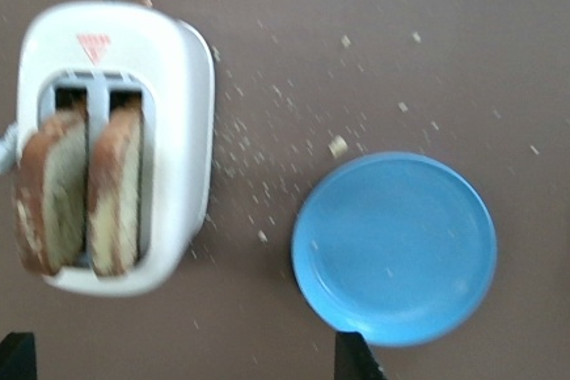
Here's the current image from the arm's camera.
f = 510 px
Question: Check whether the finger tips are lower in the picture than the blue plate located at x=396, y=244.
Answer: Yes.

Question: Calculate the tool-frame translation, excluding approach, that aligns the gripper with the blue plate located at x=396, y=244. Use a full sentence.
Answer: In the end effector's frame, pointing the fingers straight at the blue plate located at x=396, y=244 calls for a shift of 19.1 centimeters to the right and 6.5 centimeters down.

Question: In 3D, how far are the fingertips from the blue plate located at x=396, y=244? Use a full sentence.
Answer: The gap from the gripper tips to the blue plate located at x=396, y=244 is around 40.5 centimeters.

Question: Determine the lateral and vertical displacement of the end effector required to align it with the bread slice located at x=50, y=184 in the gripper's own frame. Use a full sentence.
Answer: Aligning the claw with the bread slice located at x=50, y=184 in the end effector's frame takes 9.7 centimeters to the left and 2.7 centimeters up.

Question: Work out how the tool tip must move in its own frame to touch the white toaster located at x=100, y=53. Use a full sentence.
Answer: Using the gripper's own axes, the move from the fingertips to the white toaster located at x=100, y=53 is 7.5 centimeters to the left, 11.4 centimeters up and 20.8 centimeters forward.

